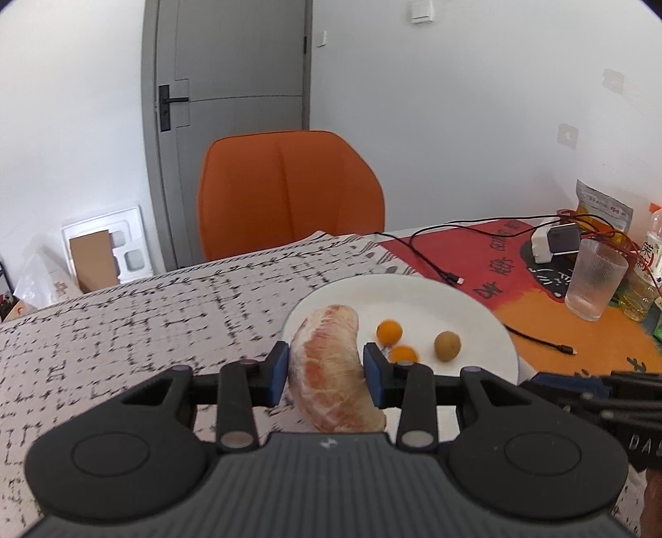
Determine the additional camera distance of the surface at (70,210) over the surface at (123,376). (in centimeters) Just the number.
88.7
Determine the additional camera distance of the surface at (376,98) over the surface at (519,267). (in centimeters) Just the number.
61.6
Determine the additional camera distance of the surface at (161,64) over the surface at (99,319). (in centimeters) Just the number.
73.7
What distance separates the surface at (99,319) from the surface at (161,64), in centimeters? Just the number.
137.9
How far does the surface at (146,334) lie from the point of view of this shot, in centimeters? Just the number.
28.2
